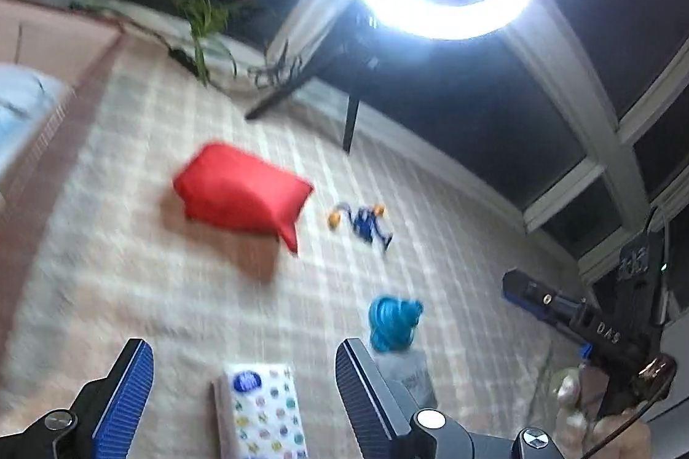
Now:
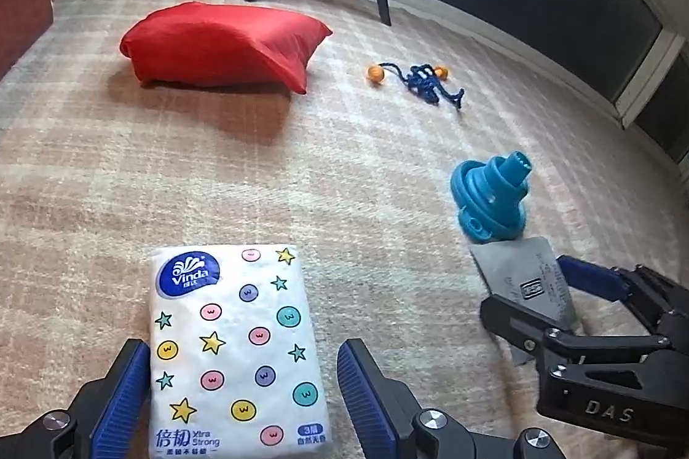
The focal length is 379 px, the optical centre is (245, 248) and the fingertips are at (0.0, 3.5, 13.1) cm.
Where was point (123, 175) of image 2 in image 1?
[185, 299]
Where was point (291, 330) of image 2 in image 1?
[293, 411]
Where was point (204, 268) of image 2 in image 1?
[254, 379]
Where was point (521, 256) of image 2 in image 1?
[405, 363]
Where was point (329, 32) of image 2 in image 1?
[311, 189]
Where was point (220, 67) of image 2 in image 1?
[241, 217]
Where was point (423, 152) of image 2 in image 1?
[355, 287]
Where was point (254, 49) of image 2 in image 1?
[264, 207]
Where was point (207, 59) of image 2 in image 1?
[233, 210]
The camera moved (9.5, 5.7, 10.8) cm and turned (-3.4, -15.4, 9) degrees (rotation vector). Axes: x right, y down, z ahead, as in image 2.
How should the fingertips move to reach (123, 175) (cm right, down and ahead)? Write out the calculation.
In image 1: (185, 299)
Lens distortion: small
Without the rotation = (185, 299) rotated by (3.4, 15.4, -9) degrees = (294, 277)
Shift in x = 294 - 123 = 171 px
Pixels from centre = 294 - 245 = 49 px
Depth = (focal length * move right - pixels from centre * move ahead) / shift = (379 * 9.5 - 49 * 10.8) / 171 = (3600.5 - 529.2) / 171 = 3071.3 / 171 = 18.0 cm
Right of the camera ~ -6.1 cm
Down from the camera ~ -3.7 cm
From the fingertips = (right, down, depth) - fingertips = (-6.1, -3.7, 18.0) - (0.0, 3.5, 13.1) = (-6.1, -7.2, 4.9) cm
If I closed now, would that point be between the fingertips? no
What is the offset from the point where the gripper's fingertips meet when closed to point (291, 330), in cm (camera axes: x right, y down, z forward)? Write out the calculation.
In image 1: (293, 411)
Lens distortion: too large to triangulate
Estimated depth ~ 11.4 cm
Right of the camera = (x - centre x) * depth / focal length = (291 - 245) * 11.4 / 379 = 1.4 cm
Down from the camera = (y - centre y) * depth / focal length = (330 - 248) * 11.4 / 379 = 2.5 cm
From the fingertips = (right, down, depth) - fingertips = (1.4, 2.5, 11.4) - (0.0, 3.5, 13.1) = (1.4, -1.0, -1.7) cm
If I closed now, would that point be between the fingertips? maybe
